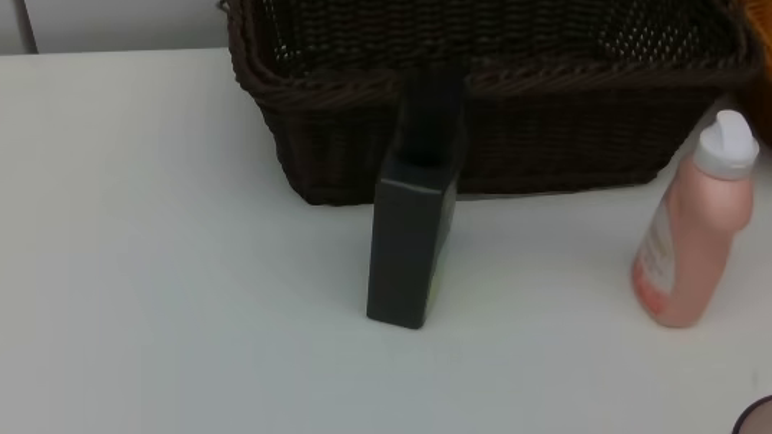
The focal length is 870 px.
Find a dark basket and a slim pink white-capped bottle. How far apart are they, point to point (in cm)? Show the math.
Dark basket: at (597, 71), depth: about 47.3 cm
Slim pink white-capped bottle: at (706, 206), depth: about 42.5 cm
Offset across the image: about 8.7 cm
Depth offset = 47.3 - 42.5 = 4.8 cm
Distance = sqrt(offset across the image^2 + depth offset^2) = sqrt(8.7^2 + 4.8^2) = 9.9 cm
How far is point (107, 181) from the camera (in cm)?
56.2
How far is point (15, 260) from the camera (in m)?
0.515
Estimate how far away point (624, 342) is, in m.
0.482
